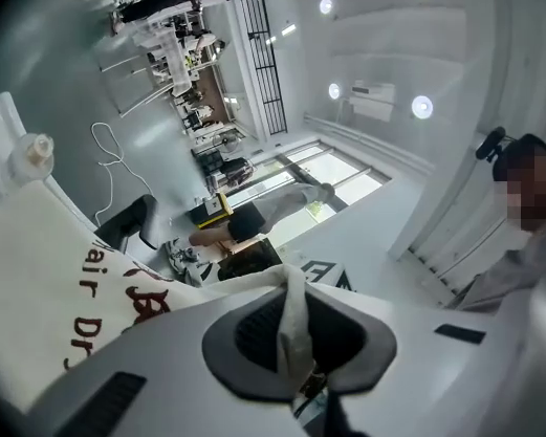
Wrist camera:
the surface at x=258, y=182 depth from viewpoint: 4.42m
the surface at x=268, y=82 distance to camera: 4.26m
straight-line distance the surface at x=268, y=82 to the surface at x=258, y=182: 3.57m
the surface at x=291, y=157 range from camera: 5.10m
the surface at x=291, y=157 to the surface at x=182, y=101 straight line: 4.33m
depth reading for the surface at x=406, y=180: 2.89m
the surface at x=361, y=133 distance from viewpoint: 3.79m
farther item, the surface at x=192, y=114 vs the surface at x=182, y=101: the surface at x=192, y=114
